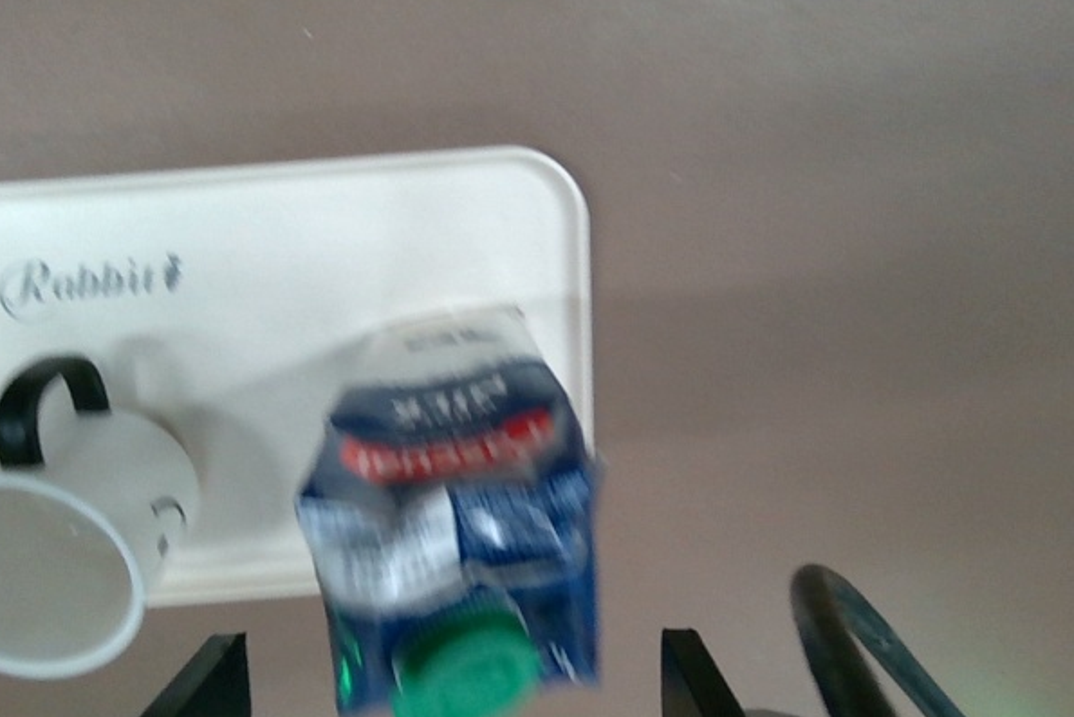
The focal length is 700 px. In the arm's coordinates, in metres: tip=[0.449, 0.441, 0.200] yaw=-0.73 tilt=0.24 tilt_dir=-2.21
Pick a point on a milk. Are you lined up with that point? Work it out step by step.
Milk: pixel (459, 540)
Where the gripper would land: (454, 641)
Error right in the picture: about 0.002 m
Error up in the picture: about 0.027 m
Picture right, in the arm's axes = (cos(yaw), sin(yaw)) = (cos(-0.73), sin(-0.73)) = (0.745, -0.667)
Picture up, in the arm's axes = (-sin(yaw), cos(yaw)) = (0.667, 0.745)
Move = error right * picture right + error up * picture up = 0.002 * (0.745, -0.667) + 0.027 * (0.667, 0.745) = (0.019, 0.019) m
Goal = tip + move = (0.449, 0.441) + (0.019, 0.019) = (0.468, 0.460) m
Distance to move = sqrt(0.019^2 + 0.019^2) = 0.027 m
Lined up (within 0.02 m)? 0.027 >= 0.02, so no
